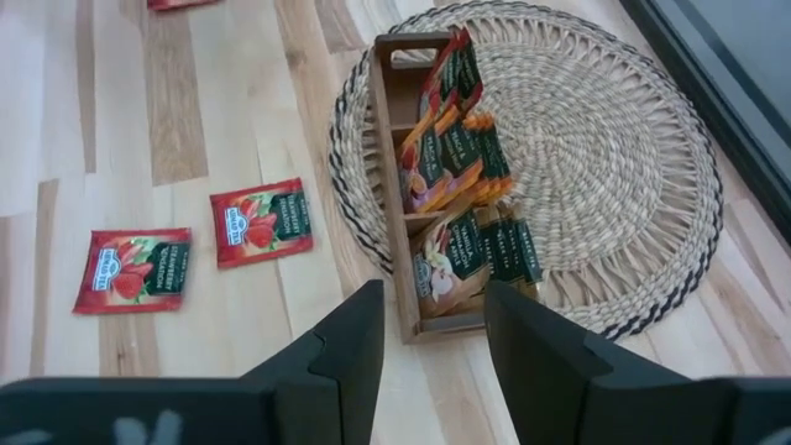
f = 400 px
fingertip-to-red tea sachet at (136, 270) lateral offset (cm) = left: 21
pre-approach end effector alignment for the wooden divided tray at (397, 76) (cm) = left: 1, up: 6
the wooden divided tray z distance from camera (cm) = 36
